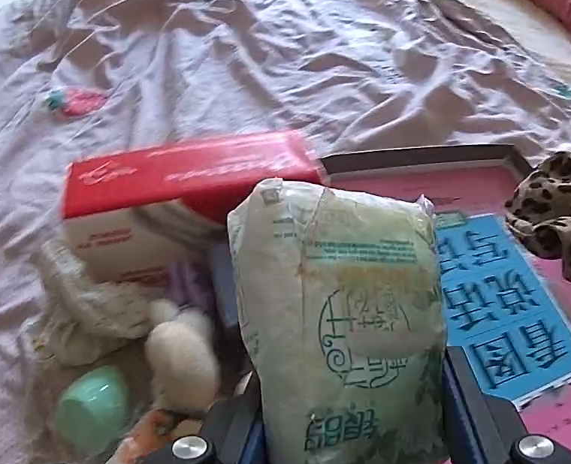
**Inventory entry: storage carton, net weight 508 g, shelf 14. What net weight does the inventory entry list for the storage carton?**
The listed net weight is 508 g.

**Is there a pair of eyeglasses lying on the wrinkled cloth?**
No, there isn't.

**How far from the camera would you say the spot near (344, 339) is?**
3.8 inches

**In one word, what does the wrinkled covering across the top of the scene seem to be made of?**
Fabric

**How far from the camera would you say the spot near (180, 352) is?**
9.3 inches

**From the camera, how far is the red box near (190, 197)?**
11.4 inches

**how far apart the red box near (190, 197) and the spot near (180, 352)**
4.0 inches

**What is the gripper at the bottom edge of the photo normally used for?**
It is used for grasping and holding objects.

